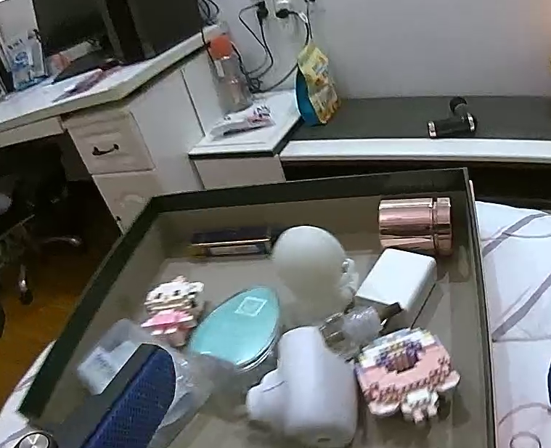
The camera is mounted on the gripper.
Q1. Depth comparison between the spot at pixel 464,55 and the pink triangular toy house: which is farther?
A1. Not in the image

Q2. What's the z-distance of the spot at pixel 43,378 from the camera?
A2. 263 mm

